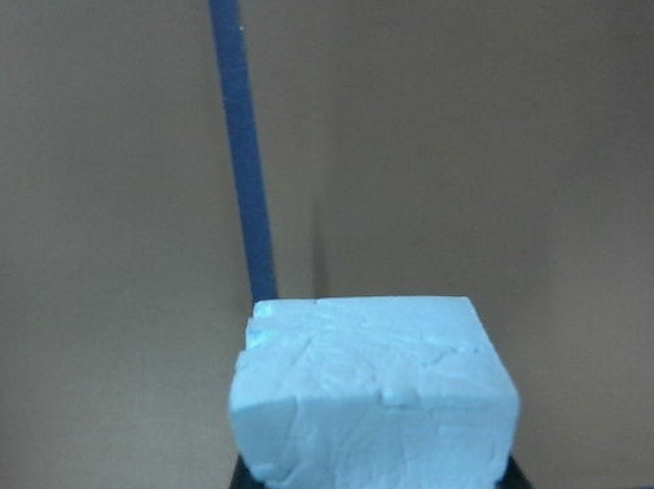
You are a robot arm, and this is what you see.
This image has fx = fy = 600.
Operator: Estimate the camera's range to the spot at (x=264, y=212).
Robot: Around 213 mm.
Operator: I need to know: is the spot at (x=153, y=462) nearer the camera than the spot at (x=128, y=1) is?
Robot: No.
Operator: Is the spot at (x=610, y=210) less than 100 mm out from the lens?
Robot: No.
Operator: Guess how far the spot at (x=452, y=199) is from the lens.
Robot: Around 209 mm.
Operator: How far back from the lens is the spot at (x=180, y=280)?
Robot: Around 218 mm.
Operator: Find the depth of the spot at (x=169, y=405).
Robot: Around 228 mm.
